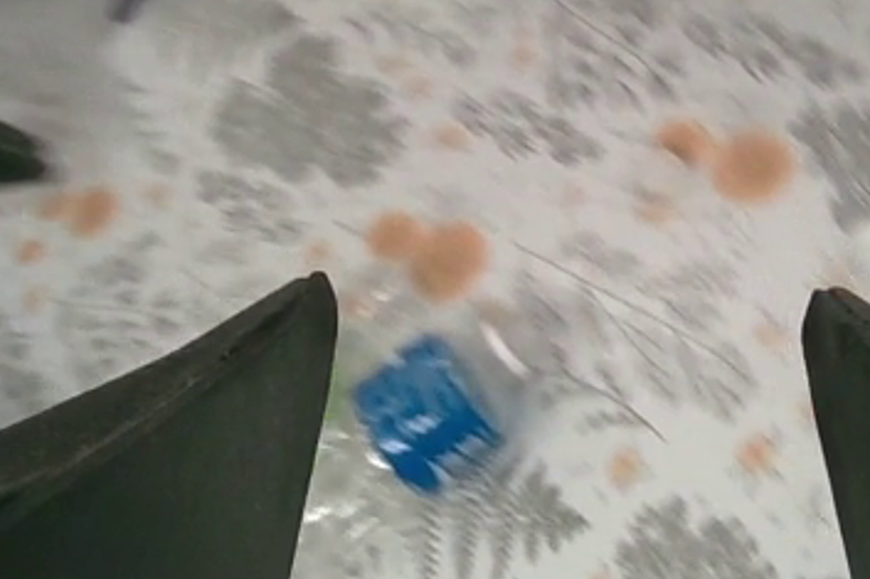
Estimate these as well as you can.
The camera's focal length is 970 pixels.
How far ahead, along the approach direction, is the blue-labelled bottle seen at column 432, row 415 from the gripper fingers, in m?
0.12 m

